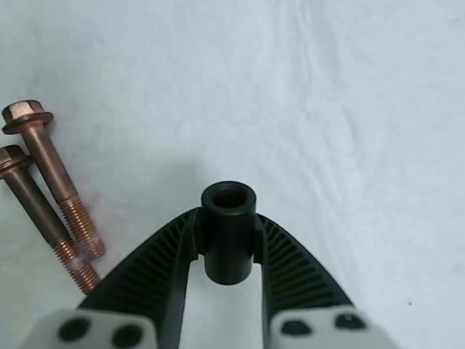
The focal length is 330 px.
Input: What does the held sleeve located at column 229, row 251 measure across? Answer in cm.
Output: about 2.5 cm
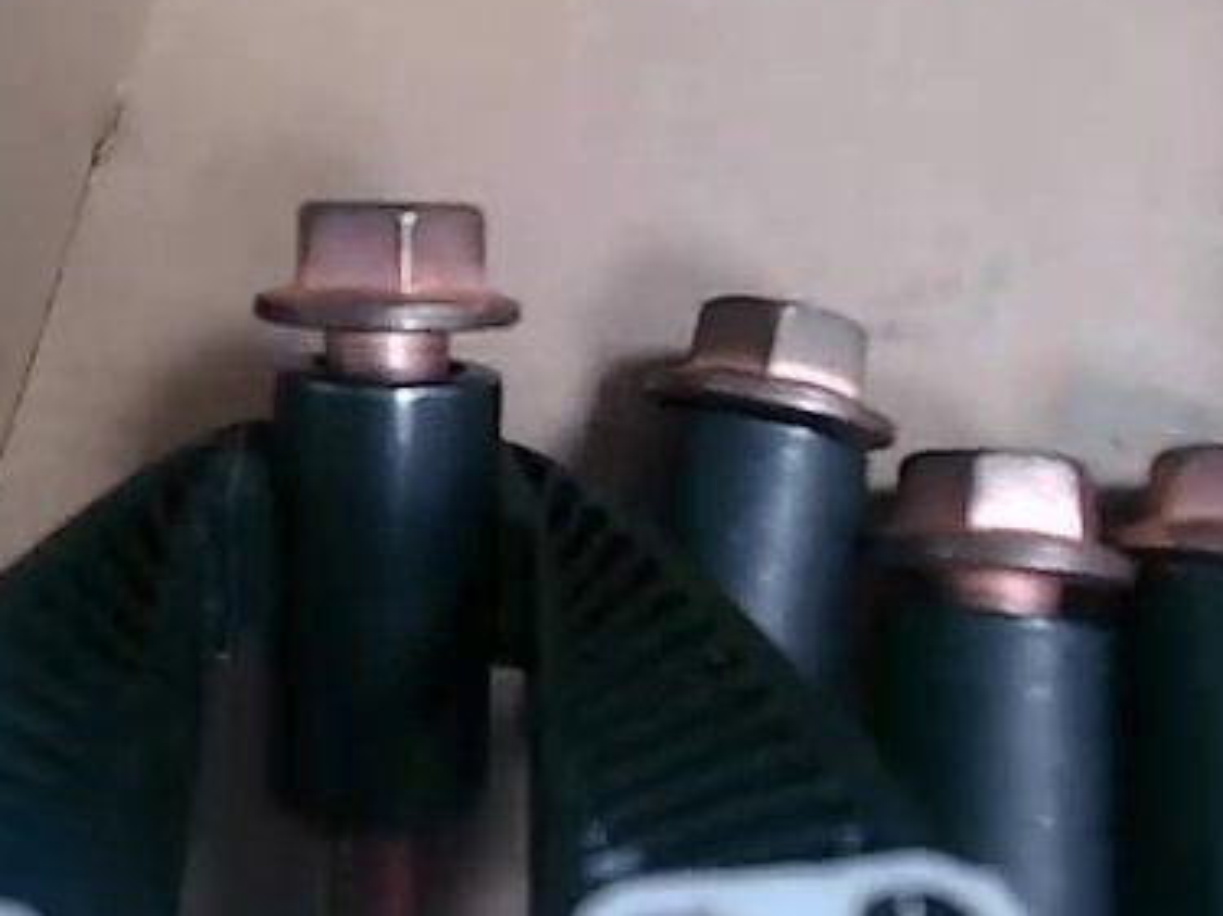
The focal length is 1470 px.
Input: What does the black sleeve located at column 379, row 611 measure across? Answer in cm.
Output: about 1.9 cm
